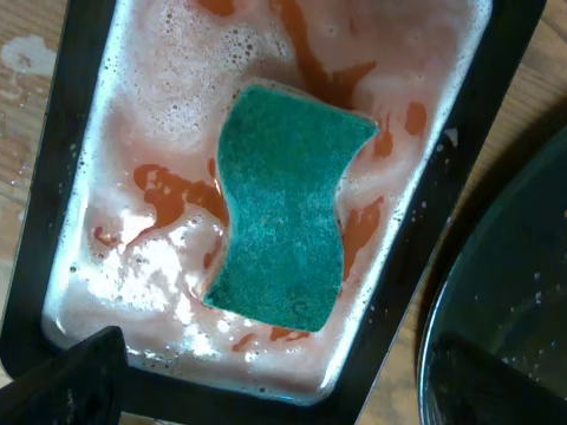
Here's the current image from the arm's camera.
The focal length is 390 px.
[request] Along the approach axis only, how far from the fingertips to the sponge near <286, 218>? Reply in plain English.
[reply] 9.1cm more.
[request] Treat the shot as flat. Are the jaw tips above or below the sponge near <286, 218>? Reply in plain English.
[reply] In the shot, the jaw tips are below the sponge near <286, 218>.
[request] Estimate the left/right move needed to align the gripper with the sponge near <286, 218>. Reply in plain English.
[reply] Estimate: 0.4cm to the right.
